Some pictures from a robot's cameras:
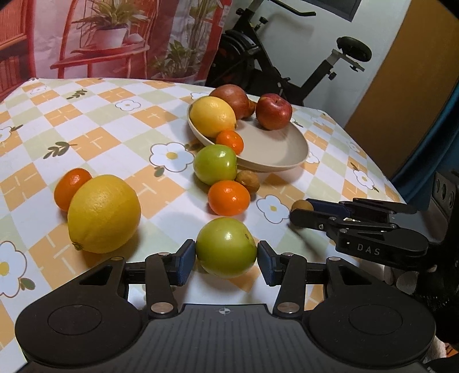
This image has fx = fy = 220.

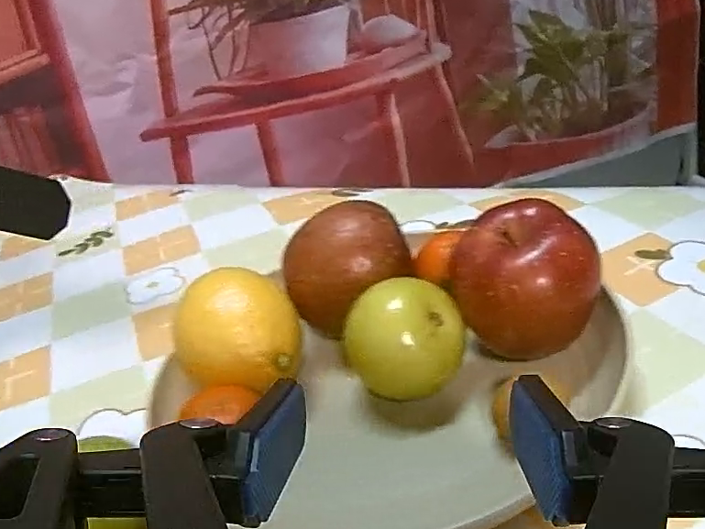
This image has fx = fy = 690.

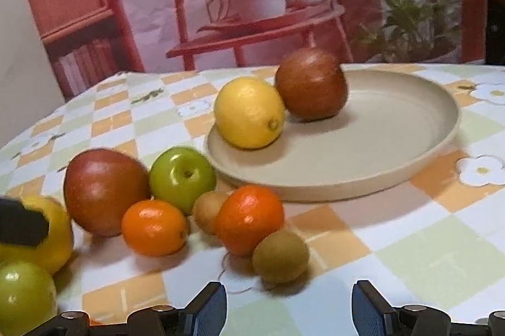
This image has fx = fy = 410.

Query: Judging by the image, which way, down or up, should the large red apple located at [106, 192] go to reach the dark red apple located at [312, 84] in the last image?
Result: up
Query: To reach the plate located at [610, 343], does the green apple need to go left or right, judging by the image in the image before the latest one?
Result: right
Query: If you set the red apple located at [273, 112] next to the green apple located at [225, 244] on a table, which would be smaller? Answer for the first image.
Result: green apple
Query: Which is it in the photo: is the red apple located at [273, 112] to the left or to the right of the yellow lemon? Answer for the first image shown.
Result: right
